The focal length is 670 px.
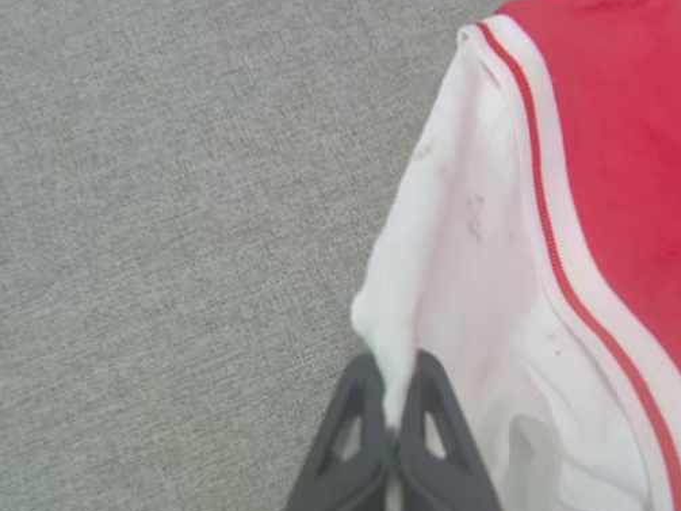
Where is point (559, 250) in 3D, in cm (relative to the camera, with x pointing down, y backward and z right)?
(-0.2, -18.6, 6.3)

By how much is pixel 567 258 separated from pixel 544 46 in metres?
0.074

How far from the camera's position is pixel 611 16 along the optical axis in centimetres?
22.0

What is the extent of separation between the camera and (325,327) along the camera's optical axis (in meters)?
0.189

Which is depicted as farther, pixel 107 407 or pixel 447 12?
pixel 447 12

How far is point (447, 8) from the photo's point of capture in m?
0.237

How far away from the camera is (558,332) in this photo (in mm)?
175

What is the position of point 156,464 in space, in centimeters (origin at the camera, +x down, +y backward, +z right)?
(5.6, -17.8, -4.9)

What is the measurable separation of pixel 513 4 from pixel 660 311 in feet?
0.390

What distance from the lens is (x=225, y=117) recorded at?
22.5 cm

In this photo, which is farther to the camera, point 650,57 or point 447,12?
point 447,12

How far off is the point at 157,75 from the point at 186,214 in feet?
0.187

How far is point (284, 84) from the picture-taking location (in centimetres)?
22.9

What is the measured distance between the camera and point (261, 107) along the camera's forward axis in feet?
0.740

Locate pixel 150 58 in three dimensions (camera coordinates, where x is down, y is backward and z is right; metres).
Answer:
(-0.066, -0.241, -0.064)

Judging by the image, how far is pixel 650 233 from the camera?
0.187 m

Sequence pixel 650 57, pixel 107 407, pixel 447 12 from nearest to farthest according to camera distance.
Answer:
pixel 107 407, pixel 650 57, pixel 447 12

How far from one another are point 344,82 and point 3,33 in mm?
126

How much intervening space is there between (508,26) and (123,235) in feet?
0.455

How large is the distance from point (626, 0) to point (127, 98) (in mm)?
170

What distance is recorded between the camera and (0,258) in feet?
0.692

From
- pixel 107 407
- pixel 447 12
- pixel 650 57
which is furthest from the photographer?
pixel 447 12

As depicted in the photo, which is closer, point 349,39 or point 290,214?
point 290,214
